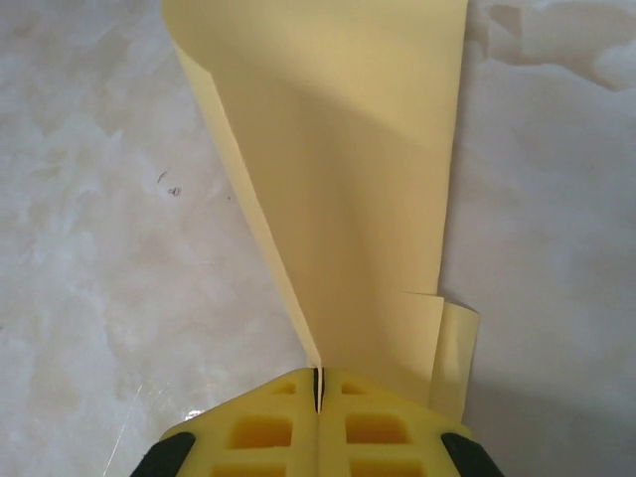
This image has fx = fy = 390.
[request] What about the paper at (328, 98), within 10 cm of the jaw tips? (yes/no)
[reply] Yes.
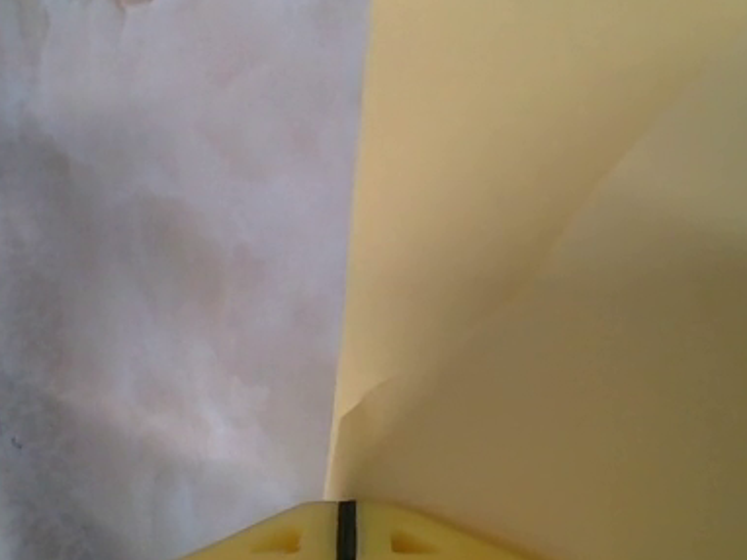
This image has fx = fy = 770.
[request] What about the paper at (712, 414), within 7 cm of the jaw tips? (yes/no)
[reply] Yes.
